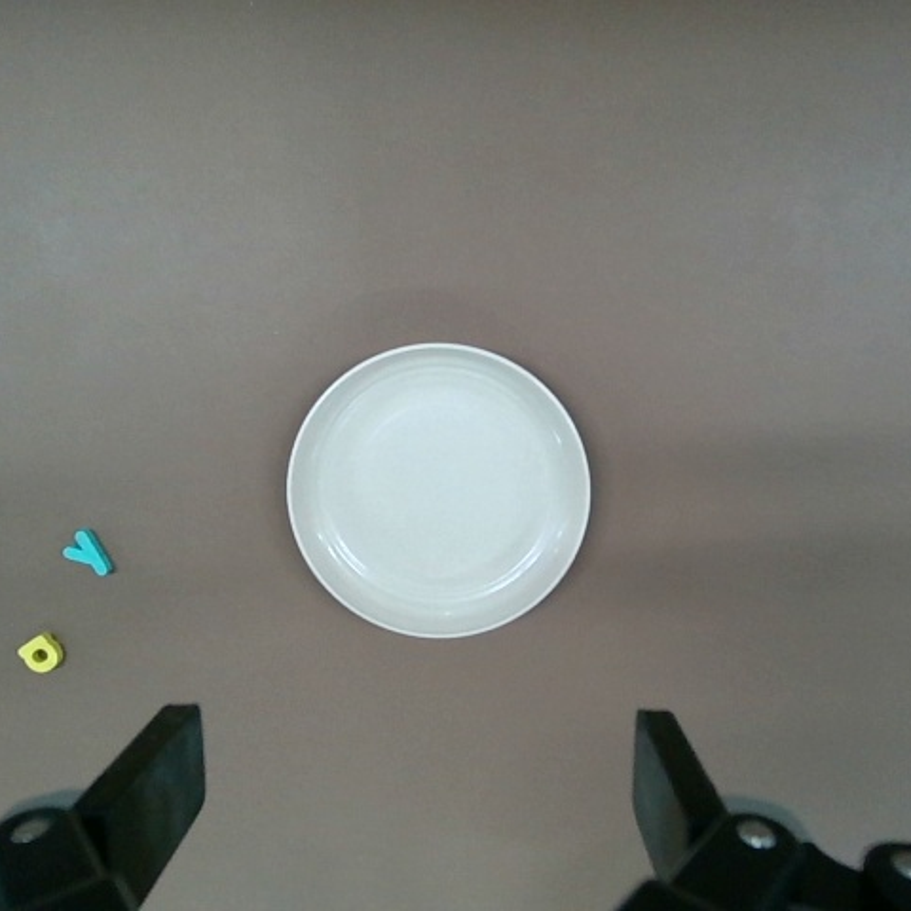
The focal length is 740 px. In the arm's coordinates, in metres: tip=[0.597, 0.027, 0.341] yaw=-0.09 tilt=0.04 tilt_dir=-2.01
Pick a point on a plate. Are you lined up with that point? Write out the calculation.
Plate: pixel (441, 479)
Spot straight below the gripper: (459, 469)
Gap right in the picture ~ -0.012 m
Gap up in the picture ~ -0.006 m
Picture right, in the arm's axes = (cos(yaw), sin(yaw)) = (cos(-0.09), sin(-0.09)) = (0.996, -0.090)
Picture up, in the arm's axes = (-sin(yaw), cos(yaw)) = (0.090, 0.996)
Move = gap right * picture right + gap up * picture up = -0.012 * (0.996, -0.090) + (-0.006) * (0.090, 0.996) = (-0.012, -0.005) m
New position = tip + move = (0.597, 0.027) + (-0.012, -0.005) = (0.585, 0.022) m
Length of the move = sqrt((-0.012)**2 + (-0.005)**2) = 0.013 m
Lined up (within 0.02 m)? 0.013 < 0.02, so yes
